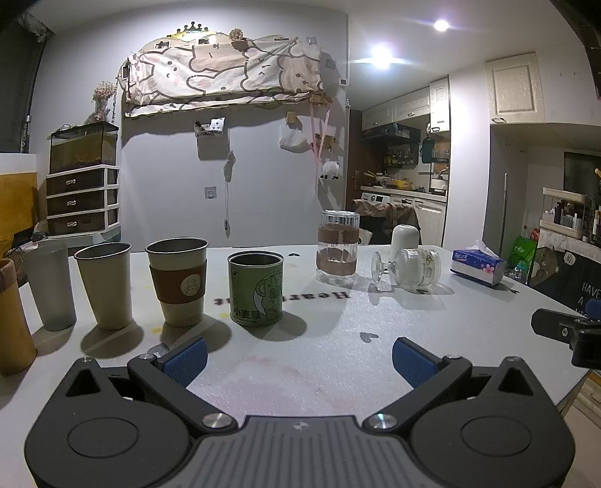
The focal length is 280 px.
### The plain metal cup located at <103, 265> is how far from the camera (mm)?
274 millimeters

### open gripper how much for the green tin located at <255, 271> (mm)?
66 millimeters

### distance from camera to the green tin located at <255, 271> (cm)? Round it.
33 centimeters

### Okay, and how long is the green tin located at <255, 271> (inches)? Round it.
4 inches

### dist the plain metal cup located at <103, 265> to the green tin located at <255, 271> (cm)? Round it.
19 centimeters

